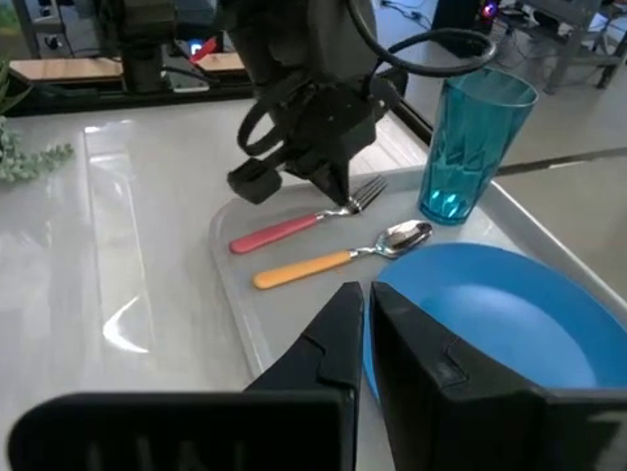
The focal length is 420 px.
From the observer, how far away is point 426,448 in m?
0.061

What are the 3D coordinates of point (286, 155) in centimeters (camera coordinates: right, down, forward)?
(-2.4, -7.4, 39.2)

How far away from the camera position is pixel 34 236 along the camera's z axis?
0.411 metres

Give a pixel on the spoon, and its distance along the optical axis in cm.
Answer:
(338, 258), 41.6 cm

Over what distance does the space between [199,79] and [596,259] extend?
1714mm

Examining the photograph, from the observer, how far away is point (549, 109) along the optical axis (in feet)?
8.570

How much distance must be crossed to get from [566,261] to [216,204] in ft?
1.234

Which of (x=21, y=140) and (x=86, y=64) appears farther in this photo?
(x=86, y=64)

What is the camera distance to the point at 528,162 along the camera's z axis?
6.965 feet

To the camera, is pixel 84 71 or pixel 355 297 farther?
pixel 84 71

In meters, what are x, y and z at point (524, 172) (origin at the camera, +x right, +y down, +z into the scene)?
(1.066, -0.321, 2.080)

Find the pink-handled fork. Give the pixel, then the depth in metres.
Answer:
(306, 224), 0.452 metres

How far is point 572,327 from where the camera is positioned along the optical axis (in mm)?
379

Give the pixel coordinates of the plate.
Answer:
[507, 315]

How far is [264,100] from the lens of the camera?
0.358 meters

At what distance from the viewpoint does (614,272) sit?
5.312 ft

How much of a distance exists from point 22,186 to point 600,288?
1.974 ft

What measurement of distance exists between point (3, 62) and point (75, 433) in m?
0.544

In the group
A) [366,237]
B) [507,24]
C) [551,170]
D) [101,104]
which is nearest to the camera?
[366,237]

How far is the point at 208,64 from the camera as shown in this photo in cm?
66.8
